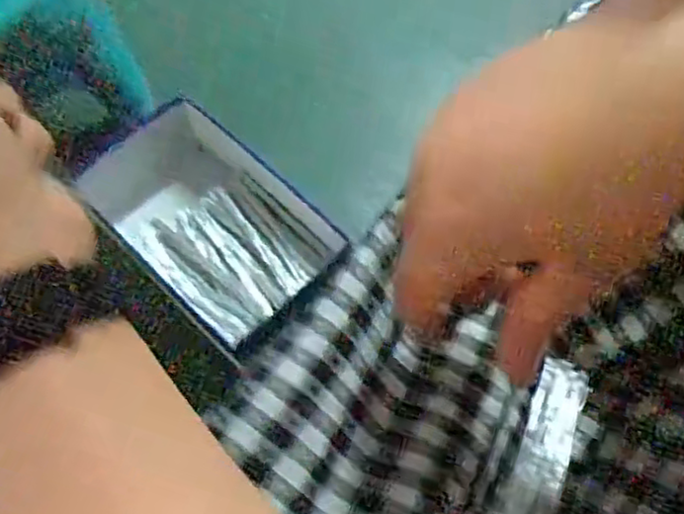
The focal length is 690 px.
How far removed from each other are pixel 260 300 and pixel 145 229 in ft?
0.537

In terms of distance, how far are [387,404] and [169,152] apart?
1.985 feet

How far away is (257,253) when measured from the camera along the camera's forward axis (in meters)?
0.770

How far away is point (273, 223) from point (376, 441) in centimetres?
53.1

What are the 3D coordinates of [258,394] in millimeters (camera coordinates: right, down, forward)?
(-32, 52, 262)

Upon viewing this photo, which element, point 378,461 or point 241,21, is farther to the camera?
point 241,21

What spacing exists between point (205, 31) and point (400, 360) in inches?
22.34

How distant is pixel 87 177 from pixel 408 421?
0.626 metres

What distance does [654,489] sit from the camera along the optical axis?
11.69 inches

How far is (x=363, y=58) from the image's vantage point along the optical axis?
80.0cm

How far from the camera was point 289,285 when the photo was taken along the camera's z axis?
29.44 inches

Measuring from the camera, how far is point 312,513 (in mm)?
256

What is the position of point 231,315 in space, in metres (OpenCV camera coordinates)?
(-0.116, 0.062, 0.727)

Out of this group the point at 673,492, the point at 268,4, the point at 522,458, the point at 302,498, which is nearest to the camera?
the point at 302,498

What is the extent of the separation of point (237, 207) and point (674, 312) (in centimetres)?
55.0

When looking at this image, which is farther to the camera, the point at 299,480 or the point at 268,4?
the point at 268,4

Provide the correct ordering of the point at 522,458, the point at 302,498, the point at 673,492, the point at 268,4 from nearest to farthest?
the point at 302,498 → the point at 673,492 → the point at 522,458 → the point at 268,4

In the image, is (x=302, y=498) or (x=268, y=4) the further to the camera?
(x=268, y=4)

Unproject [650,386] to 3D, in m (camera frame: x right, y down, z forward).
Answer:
(0.143, 0.060, 0.319)

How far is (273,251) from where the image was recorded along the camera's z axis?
0.770 metres

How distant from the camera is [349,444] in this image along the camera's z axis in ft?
0.900

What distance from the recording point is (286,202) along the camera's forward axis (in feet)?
2.618

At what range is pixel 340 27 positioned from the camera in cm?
77.3
